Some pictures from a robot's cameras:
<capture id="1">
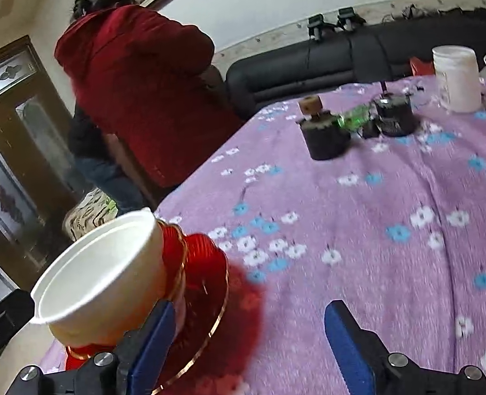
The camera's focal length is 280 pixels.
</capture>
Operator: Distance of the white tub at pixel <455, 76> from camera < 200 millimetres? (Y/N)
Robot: N
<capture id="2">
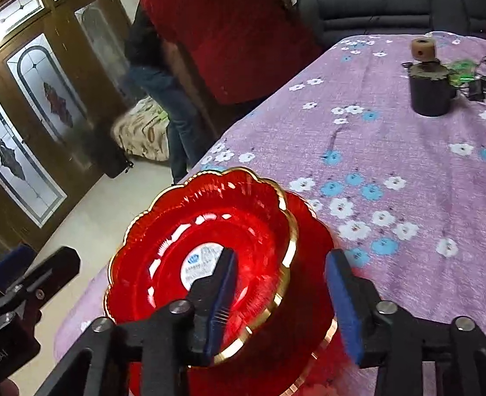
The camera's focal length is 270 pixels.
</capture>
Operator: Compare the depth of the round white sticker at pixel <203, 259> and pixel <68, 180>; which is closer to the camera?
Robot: round white sticker at pixel <203, 259>
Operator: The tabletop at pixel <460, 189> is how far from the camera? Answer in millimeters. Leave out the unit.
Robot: 189
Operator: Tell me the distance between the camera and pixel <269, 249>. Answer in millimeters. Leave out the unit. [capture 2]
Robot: 179
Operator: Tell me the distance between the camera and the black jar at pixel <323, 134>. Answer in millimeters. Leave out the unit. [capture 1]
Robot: 380
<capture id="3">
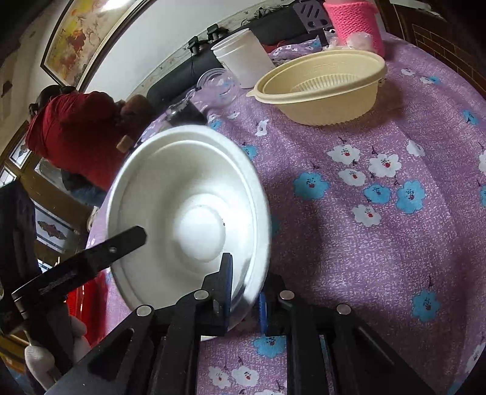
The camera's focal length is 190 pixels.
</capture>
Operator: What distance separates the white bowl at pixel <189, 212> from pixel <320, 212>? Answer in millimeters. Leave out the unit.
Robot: 112
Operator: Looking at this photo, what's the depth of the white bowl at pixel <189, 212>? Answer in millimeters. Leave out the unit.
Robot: 166
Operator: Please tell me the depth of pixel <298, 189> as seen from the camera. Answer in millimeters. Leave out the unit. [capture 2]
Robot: 280
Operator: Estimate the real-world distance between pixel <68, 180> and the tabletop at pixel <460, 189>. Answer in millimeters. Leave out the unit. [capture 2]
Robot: 3192
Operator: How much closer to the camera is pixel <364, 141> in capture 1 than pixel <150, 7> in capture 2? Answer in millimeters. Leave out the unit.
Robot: 281
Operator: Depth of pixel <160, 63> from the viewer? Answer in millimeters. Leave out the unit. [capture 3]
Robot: 1165
